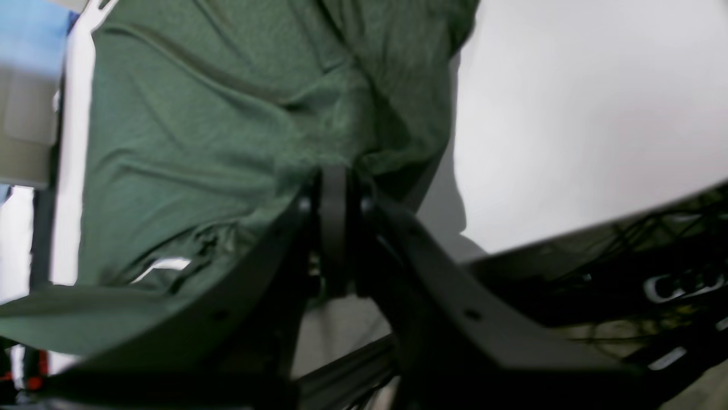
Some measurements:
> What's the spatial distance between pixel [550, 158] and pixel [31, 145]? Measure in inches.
38.2 inches
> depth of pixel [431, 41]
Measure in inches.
6.3 inches
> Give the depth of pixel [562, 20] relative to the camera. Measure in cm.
14.3 centimeters
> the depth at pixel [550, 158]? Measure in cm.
13.8 centimeters
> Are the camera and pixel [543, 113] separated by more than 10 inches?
No
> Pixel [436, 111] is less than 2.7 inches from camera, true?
No
